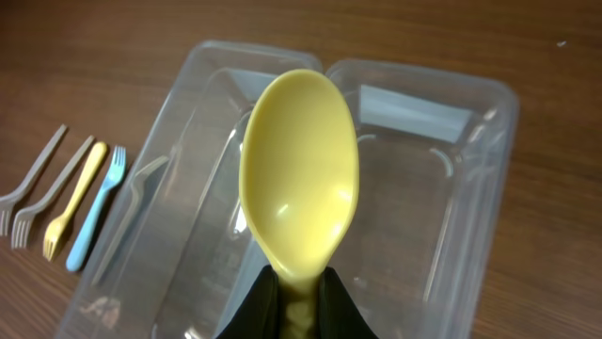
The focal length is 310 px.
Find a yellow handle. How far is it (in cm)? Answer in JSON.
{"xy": [99, 150], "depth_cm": 40.4}
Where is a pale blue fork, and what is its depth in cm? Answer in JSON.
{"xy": [116, 172], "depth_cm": 38.6}
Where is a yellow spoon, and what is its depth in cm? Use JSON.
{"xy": [299, 168], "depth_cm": 9.8}
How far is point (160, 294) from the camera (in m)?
0.324
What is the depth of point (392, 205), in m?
0.291
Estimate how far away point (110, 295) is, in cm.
33.9
